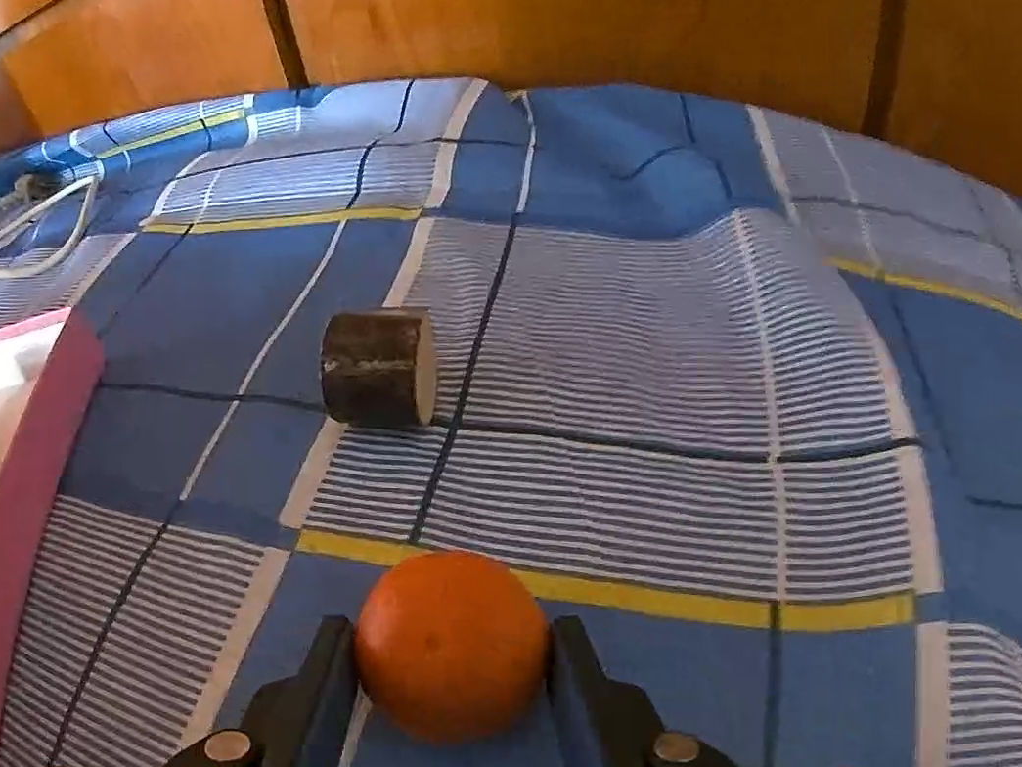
**Question:** need width of the orange at (454, 638)
(Unit: millimetres) No need to be exact.
**Answer:** 36

**Question:** Find the distance between the orange at (454, 638) and the camera. (Unit: millimetres) No need to be exact.
**Answer:** 104

**Question:** Can you measure the orange at (454, 638) to the pink-edged tray at (14, 391) (millimetres)? No need to be exact.
**Answer:** 236

**Question:** distance from camera to the pink-edged tray (millimetres)? No need to be exact.
**Answer:** 217

